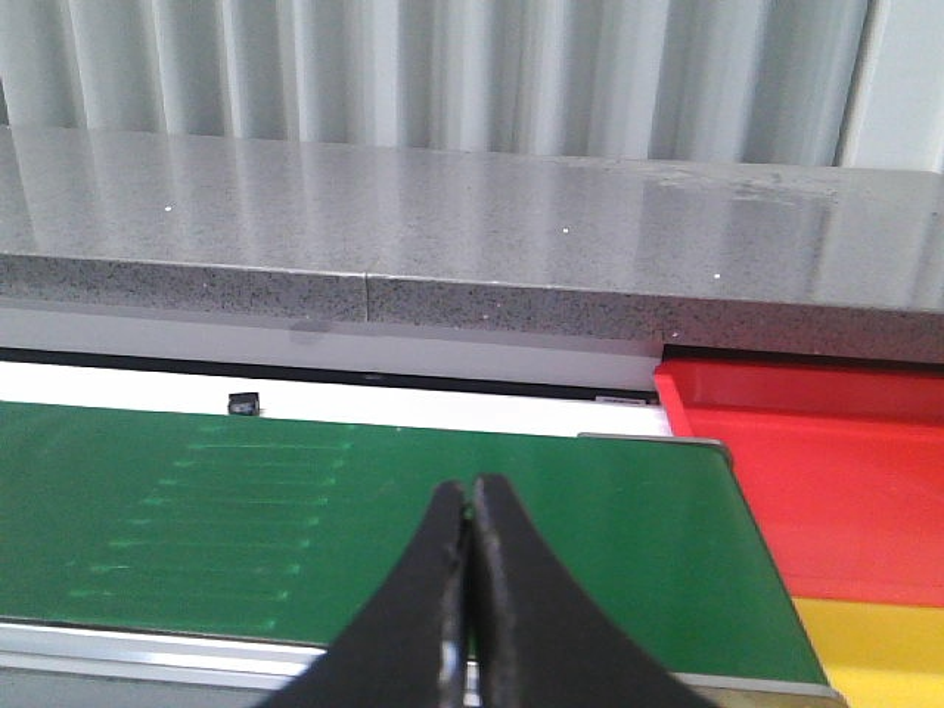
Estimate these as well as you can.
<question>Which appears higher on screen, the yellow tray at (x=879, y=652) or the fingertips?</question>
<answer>The fingertips are higher in the photo.</answer>
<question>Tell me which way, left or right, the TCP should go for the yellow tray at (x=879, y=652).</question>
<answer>Right, I think.</answer>
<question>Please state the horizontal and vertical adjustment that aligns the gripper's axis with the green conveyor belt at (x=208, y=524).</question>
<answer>You'd move 11.4 centimeters to the left and 11.3 centimeters down.</answer>
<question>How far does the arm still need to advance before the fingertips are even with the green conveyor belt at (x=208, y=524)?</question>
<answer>The green conveyor belt at (x=208, y=524): 16.5 centimeters.</answer>
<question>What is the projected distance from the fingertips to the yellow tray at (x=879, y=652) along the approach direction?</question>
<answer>Close to 16.5 centimeters.</answer>
